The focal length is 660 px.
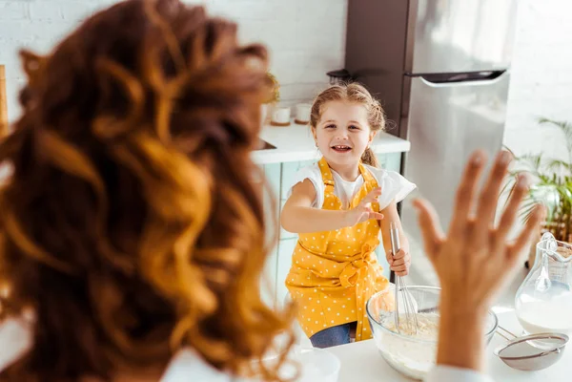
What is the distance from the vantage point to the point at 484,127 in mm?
3041

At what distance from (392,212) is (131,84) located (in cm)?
152

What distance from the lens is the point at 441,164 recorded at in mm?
2975

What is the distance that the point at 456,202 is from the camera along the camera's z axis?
72 centimetres

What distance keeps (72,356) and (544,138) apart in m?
3.61

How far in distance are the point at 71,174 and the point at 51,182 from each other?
0.08 ft

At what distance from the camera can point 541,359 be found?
125 centimetres

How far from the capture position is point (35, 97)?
23.7 inches

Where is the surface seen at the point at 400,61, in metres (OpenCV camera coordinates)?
(0.50, -0.56, 2.84)

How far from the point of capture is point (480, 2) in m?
2.84

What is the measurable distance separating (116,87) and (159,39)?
56 millimetres

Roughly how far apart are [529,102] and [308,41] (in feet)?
4.50

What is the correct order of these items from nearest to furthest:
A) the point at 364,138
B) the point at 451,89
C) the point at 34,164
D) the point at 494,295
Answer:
the point at 34,164
the point at 494,295
the point at 364,138
the point at 451,89

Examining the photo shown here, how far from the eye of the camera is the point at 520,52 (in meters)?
3.58

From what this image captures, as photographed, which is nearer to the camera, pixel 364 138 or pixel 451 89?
pixel 364 138

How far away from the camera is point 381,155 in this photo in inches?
111

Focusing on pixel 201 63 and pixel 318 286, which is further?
pixel 318 286

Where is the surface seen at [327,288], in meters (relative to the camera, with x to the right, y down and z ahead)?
(0.12, 0.29, 1.94)

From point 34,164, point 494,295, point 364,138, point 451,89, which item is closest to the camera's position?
point 34,164

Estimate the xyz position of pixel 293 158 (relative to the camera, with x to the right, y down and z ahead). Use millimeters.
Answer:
(28, -128, 2557)

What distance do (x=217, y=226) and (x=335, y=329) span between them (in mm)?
1324

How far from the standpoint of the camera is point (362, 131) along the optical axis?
6.29 feet

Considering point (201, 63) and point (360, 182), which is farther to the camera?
point (360, 182)
